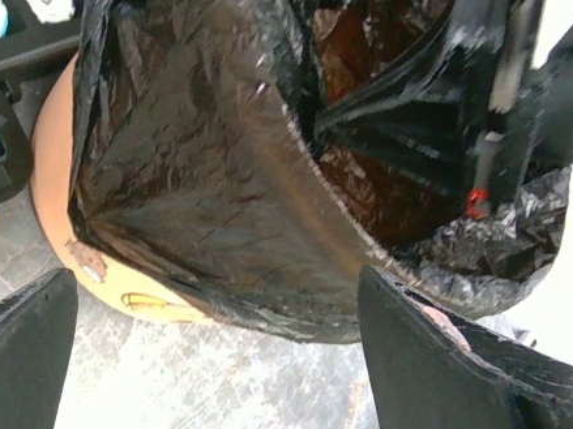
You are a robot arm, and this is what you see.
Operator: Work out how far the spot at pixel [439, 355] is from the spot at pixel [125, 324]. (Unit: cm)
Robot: 32.3
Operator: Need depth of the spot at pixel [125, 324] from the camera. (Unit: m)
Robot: 0.384
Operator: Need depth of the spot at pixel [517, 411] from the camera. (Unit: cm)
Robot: 7.3
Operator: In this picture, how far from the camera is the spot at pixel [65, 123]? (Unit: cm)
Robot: 29.1
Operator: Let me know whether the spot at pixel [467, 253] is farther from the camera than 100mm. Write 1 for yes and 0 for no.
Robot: 1
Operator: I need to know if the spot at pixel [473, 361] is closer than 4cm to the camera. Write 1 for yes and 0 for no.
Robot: 0
